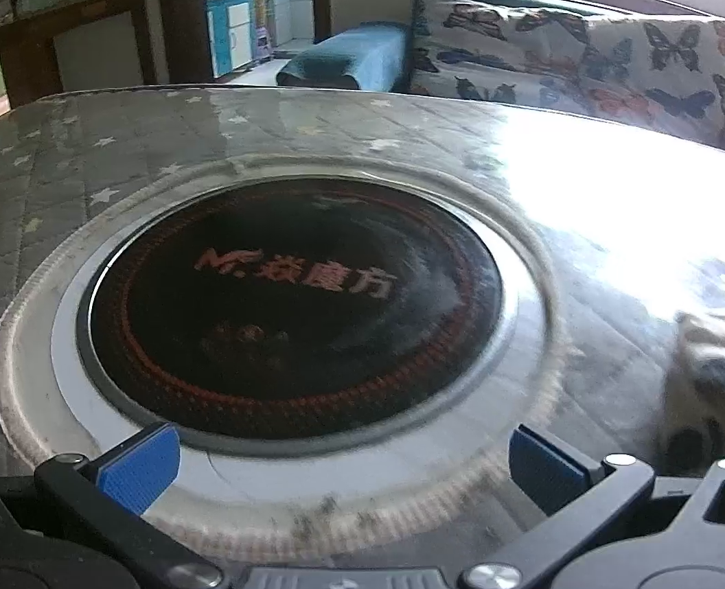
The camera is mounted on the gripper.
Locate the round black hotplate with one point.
(x=296, y=303)
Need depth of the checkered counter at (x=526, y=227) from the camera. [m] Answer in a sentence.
No checkered counter in view, so I can't say.
